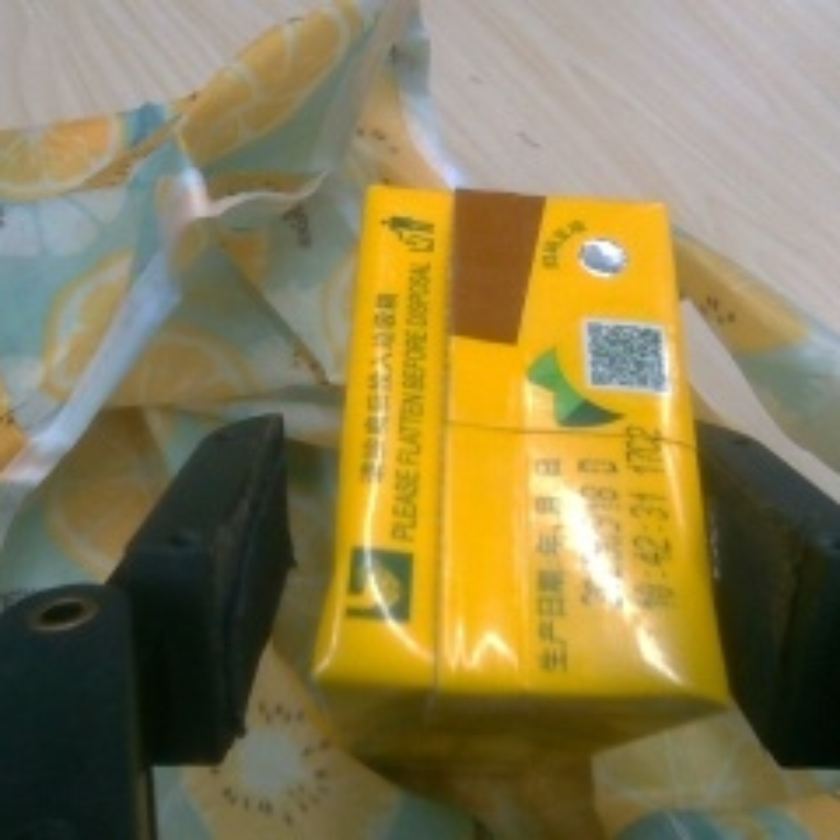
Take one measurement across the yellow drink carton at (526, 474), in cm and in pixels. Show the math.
Real size ≈ 3.7 cm
Edge pixels: (341, 474), (694, 474)
Size in pixels = 694 - 341 = 353 px
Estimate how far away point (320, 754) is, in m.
0.141
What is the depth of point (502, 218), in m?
0.091
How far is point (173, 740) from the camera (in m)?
0.073
